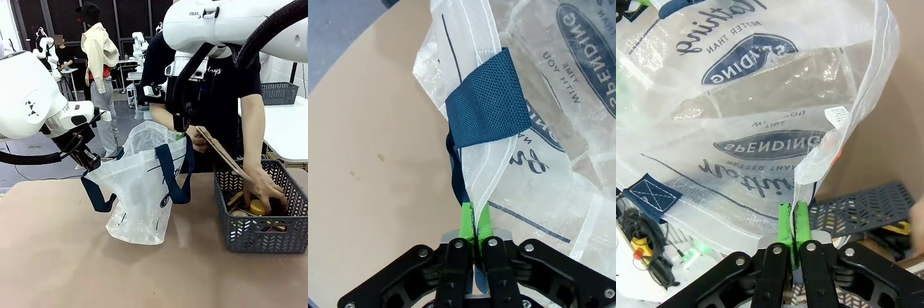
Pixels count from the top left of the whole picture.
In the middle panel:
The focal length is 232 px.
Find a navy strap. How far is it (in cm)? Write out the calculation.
Position in the image: (487, 106)
Edges: (473, 71), (494, 140)
Apparent span = √((494 − 473)² + (140 − 71)²) = 72 px
True span ≈ 3.7 cm
Depth = focal length × true span / apparent span = 232 × 3.7 / 72 = 11.9 cm
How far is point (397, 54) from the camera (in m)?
0.333
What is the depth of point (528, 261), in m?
0.095
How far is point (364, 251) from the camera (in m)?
0.332
